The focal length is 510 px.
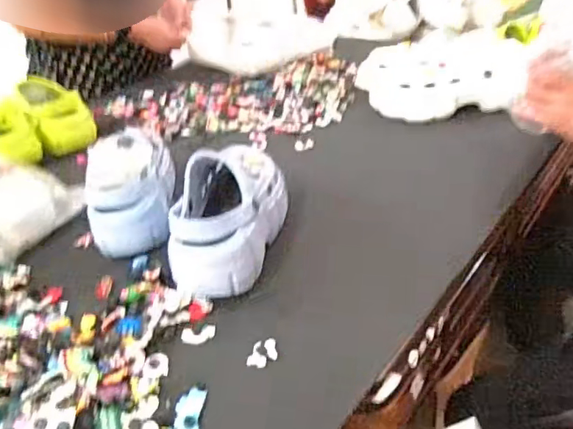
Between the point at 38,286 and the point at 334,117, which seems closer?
the point at 38,286

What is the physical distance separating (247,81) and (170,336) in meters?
0.802

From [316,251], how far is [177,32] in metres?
0.746

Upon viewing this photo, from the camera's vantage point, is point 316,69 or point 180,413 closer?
point 180,413

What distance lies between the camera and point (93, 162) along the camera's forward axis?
25.79 inches

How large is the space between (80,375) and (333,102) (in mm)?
706

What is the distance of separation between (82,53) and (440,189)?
0.906m

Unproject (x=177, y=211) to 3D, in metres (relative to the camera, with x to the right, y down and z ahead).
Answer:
(-0.122, -0.004, 0.573)

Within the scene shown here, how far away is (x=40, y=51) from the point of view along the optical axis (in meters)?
1.210

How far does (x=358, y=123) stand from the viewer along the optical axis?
0.948 metres

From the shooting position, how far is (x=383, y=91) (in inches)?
36.02

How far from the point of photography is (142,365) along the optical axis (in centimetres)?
49.5

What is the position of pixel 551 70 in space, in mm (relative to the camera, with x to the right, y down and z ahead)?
(350, -191, 678)

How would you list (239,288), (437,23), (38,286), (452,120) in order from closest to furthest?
(239,288)
(38,286)
(452,120)
(437,23)

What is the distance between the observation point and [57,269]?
2.151 ft

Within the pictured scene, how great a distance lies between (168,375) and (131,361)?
3.9cm

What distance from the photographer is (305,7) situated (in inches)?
103.11

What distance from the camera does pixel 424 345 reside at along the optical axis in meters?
0.520

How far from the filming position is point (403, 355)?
1.636 ft

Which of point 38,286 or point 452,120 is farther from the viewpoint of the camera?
point 452,120

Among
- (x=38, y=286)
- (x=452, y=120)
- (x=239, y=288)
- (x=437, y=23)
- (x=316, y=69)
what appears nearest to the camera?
(x=239, y=288)

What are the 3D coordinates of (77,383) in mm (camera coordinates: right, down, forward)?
(-187, 151, 459)

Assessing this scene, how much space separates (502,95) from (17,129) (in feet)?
2.744
